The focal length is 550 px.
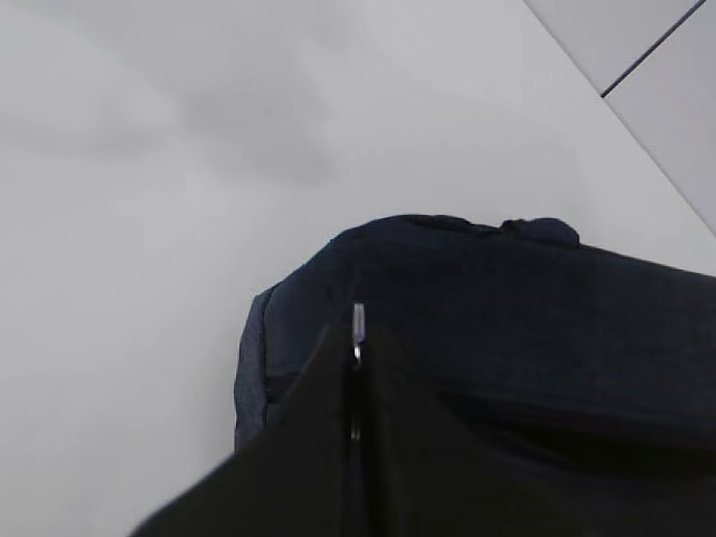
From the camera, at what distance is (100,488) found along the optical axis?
0.282 m

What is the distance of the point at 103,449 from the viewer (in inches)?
11.37

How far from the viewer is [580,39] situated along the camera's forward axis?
52.0 cm

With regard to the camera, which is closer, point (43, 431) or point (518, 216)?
point (43, 431)

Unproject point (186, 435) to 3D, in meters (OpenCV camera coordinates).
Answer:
(-0.095, 0.102, 0.302)

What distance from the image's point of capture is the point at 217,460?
301mm

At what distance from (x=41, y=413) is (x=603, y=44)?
520mm

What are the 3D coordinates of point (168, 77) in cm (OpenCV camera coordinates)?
(-13.7, -12.1, 39.3)

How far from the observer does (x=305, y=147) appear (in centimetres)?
40.1

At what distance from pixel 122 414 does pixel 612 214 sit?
1.278 feet

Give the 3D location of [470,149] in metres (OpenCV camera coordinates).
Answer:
(0.088, -0.080, 0.443)

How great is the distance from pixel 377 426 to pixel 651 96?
0.500 metres

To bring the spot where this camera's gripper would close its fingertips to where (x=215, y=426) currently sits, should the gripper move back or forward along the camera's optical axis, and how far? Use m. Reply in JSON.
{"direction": "forward", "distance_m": 0.186}

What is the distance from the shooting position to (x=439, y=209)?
410mm

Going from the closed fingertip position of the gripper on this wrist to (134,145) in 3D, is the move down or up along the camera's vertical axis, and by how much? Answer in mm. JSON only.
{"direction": "up", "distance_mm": 93}

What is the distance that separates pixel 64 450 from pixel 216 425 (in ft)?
0.248

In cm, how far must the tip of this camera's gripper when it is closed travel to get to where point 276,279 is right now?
23.8

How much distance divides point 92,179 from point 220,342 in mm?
132

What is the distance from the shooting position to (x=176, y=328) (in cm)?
32.4

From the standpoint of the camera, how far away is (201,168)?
1.217ft

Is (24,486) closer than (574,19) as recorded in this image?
Yes

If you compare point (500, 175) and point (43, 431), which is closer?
point (43, 431)

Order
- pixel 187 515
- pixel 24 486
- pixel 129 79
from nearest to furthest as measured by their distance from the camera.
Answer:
pixel 187 515 < pixel 24 486 < pixel 129 79

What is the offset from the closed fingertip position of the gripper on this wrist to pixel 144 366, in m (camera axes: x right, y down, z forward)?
(-0.120, 0.041, 0.189)

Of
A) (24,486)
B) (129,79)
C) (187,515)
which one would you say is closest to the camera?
(187,515)

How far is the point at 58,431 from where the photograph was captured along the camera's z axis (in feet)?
0.941
